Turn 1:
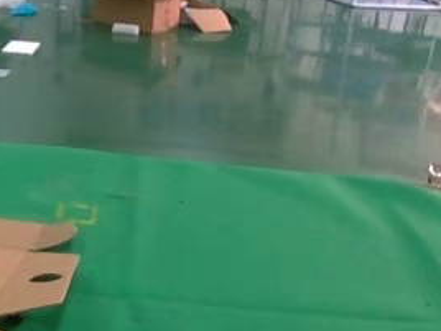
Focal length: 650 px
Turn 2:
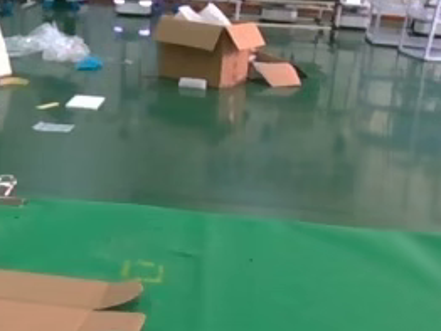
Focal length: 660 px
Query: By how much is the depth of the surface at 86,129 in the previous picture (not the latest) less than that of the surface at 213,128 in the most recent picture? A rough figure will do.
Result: 0.8 m
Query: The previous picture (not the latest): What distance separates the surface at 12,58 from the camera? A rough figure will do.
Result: roughly 3.6 m
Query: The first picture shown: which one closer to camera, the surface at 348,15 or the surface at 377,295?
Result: the surface at 377,295
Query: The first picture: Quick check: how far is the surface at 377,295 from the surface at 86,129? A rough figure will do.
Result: roughly 2.4 m
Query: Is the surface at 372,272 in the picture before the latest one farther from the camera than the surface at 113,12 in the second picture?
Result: no
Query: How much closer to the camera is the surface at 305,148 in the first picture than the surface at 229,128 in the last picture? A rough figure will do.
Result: 0.8 m
